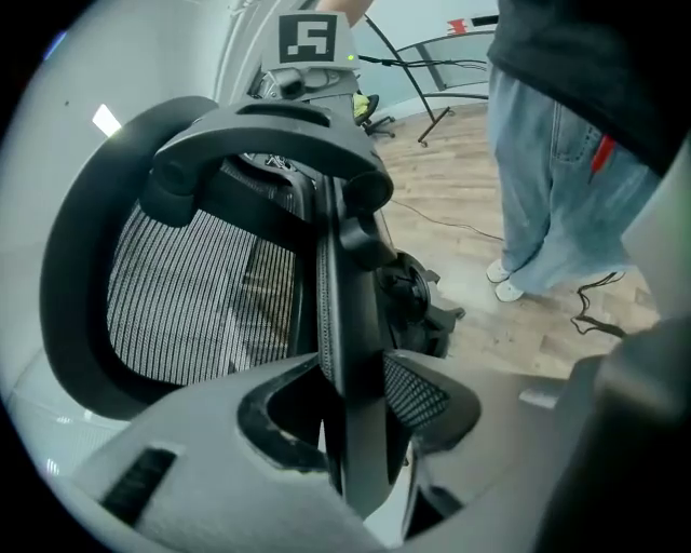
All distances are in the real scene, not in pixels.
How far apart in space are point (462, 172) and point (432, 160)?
311 millimetres

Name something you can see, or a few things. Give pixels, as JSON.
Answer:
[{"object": "floor cable", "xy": [601, 325]}]

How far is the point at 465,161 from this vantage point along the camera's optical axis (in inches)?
36.45

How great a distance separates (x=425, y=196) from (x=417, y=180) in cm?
19.7

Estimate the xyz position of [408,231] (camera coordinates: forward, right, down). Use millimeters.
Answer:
(1134, 440, -316)

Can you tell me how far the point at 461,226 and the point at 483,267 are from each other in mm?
296

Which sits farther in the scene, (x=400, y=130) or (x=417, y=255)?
(x=400, y=130)

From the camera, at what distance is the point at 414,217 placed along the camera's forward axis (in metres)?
1.13

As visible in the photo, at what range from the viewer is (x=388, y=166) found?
1437mm

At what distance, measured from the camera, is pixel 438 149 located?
109.7cm

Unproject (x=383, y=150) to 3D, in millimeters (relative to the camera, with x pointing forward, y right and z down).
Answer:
(1548, 394, -1392)

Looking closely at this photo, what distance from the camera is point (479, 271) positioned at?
0.77 metres

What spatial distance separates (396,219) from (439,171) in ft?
1.76

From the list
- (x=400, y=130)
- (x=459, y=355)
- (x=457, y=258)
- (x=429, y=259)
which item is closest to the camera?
(x=459, y=355)

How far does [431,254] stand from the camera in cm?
98.6

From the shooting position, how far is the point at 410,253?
1.08 m

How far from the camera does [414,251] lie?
1073mm
